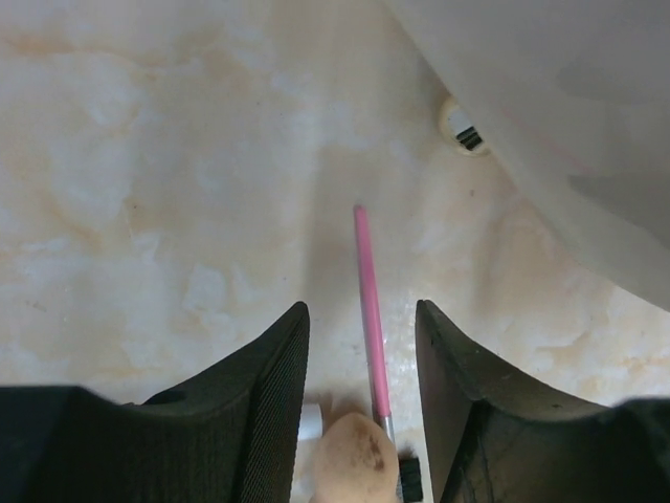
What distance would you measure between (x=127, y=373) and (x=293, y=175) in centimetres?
9.4

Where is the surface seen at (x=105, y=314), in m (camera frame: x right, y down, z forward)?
(-0.080, 0.022, 0.162)

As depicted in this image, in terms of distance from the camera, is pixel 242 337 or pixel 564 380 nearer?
pixel 242 337

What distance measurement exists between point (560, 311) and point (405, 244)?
0.082 metres

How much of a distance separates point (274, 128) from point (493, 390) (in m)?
0.118

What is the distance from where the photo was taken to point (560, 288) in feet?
0.637

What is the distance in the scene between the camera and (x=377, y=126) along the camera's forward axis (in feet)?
0.543

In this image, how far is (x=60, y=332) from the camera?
161 millimetres

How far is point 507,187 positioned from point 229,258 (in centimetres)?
11.2

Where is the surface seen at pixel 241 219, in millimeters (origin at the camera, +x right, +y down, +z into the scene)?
(-33, -11, 164)

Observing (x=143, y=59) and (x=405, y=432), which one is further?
(x=405, y=432)

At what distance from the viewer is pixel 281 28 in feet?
0.502

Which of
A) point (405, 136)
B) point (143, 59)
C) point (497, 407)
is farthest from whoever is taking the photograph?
point (405, 136)

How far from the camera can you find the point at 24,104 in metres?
0.145

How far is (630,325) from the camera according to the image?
0.206 metres

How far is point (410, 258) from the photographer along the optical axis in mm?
178

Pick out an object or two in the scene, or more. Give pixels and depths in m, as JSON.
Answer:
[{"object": "peach puff", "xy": [356, 462], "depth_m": 0.162}, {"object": "pink brush stick", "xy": [367, 305], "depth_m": 0.179}]

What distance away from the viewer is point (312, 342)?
17.8cm
